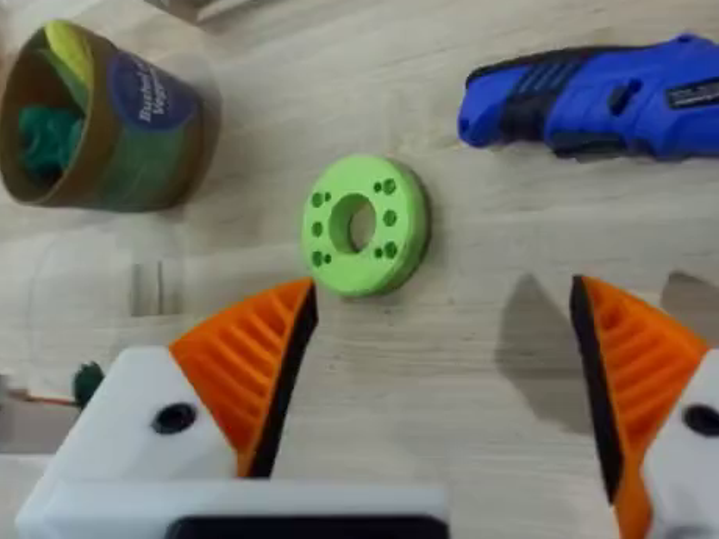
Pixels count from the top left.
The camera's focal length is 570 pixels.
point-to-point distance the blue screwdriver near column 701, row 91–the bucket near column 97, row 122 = 36.7 cm
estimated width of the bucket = 16.1 cm
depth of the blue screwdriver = 23.4 cm
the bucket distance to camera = 38.5 cm
